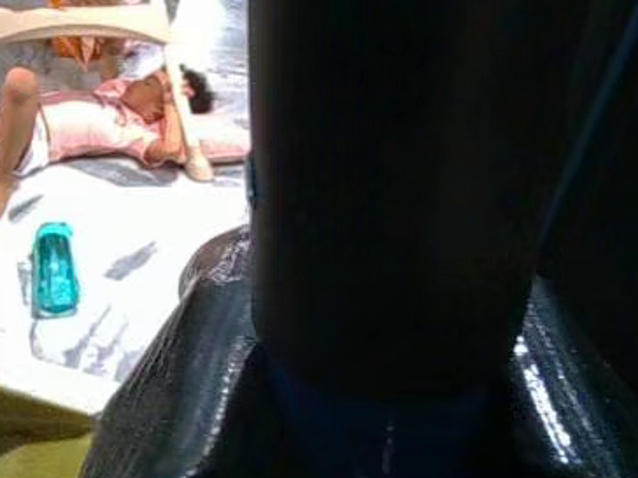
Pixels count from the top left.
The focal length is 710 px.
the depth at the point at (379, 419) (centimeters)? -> approx. 6 centimeters
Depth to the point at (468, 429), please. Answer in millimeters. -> approx. 64 millimeters
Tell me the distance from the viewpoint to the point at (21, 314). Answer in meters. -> approx. 1.19 meters
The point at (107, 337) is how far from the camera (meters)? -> approx. 1.19 meters
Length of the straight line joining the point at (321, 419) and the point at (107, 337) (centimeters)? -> approx. 119 centimeters
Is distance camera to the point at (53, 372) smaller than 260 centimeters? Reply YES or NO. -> YES
